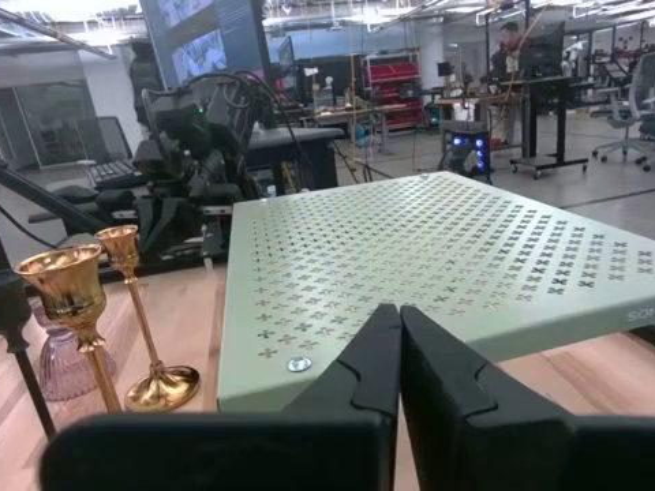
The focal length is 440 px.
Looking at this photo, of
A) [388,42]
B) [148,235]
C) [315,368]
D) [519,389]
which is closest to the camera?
[519,389]

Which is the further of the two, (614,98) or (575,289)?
(614,98)

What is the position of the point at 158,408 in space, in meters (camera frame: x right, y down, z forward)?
(-0.148, 0.144, 0.399)

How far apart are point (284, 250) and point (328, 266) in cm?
5.0

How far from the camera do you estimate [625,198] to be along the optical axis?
370.2 centimetres

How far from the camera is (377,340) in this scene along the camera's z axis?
0.270ft

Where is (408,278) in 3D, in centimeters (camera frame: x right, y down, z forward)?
(4.2, 1.7, 22.8)

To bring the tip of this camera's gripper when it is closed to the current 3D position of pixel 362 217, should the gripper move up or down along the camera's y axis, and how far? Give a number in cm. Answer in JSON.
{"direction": "up", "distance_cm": 4.1}

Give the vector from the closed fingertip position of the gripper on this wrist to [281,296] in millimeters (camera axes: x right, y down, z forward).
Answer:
(-41, 6, 117)

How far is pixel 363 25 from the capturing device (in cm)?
438.0

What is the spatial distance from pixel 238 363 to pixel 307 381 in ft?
0.103

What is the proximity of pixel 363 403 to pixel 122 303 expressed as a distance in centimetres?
65.7

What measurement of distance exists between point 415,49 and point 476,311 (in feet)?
15.968

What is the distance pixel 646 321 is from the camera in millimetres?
179

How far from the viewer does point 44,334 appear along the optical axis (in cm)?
58.0

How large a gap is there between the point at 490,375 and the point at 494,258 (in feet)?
0.601

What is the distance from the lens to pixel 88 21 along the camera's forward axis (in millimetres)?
3659

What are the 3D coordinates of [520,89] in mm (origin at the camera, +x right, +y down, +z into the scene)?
(2062, -1667, 4597)

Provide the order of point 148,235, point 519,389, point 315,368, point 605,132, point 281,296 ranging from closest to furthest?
point 519,389
point 315,368
point 281,296
point 148,235
point 605,132

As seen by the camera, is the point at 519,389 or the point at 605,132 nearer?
the point at 519,389

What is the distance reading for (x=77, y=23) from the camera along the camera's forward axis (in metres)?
3.653

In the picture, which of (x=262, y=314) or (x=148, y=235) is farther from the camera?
(x=148, y=235)

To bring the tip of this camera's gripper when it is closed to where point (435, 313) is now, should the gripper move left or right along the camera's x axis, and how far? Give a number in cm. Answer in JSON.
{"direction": "right", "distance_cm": 2.9}

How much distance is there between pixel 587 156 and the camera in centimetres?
489.4

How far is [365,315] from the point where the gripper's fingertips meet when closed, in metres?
0.087

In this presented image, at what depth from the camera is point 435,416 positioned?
0.228ft

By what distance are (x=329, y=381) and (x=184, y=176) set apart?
0.542m
